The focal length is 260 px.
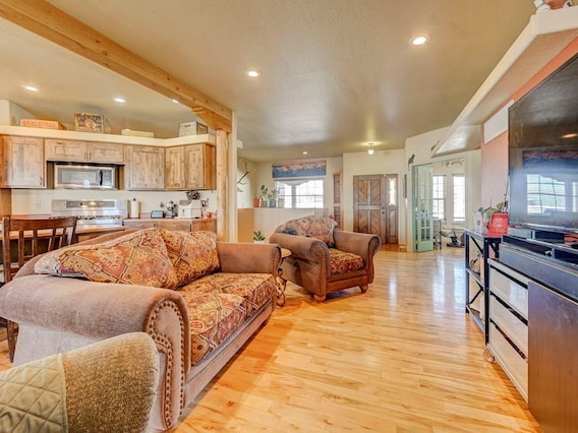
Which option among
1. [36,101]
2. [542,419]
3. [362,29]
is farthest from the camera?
[36,101]

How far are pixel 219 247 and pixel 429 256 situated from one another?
4.57 m

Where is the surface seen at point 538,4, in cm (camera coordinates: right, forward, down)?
(151, 154, -128)

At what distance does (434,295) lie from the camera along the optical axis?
3046mm

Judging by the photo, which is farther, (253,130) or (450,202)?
(450,202)

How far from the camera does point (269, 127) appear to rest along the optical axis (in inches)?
182

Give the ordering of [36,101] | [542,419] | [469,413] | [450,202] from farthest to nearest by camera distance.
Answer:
[450,202] → [36,101] → [469,413] → [542,419]

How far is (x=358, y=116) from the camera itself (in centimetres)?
408

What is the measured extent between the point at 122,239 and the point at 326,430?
5.06 ft

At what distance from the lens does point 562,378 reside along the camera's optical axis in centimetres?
98

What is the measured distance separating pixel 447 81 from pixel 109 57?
3.39 meters

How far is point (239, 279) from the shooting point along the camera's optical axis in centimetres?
209

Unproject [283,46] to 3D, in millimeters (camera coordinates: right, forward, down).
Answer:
(-47, 2267, -1489)

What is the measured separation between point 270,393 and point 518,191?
1.98 meters

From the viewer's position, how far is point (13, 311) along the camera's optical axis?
125 centimetres

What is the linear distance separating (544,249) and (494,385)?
0.87m

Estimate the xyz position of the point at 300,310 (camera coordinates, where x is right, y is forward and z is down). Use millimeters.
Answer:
(123, 2664, 967)

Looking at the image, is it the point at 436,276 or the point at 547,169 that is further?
the point at 436,276

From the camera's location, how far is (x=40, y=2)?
70.5 inches

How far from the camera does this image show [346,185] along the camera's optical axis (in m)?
6.87

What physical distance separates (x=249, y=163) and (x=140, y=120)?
369 cm

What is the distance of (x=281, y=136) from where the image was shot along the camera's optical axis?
5245 mm

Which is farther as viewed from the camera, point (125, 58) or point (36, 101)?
point (36, 101)
